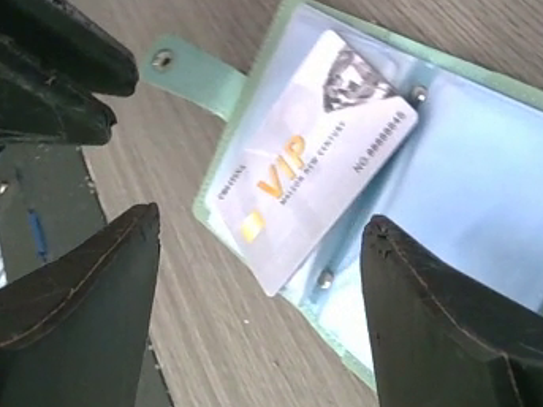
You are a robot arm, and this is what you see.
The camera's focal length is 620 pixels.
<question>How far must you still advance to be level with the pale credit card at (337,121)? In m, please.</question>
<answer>Looks like 0.062 meters.</answer>
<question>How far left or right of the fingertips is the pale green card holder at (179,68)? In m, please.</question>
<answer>0.034 meters to the left, roughly.</answer>
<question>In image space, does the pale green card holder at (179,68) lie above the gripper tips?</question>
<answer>Yes.</answer>
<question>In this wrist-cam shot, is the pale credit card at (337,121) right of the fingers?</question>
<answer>yes</answer>
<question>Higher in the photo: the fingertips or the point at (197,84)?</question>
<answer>The point at (197,84) is higher in the photo.</answer>
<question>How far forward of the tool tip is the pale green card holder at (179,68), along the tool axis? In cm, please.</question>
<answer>Estimated 10.5 centimeters.</answer>
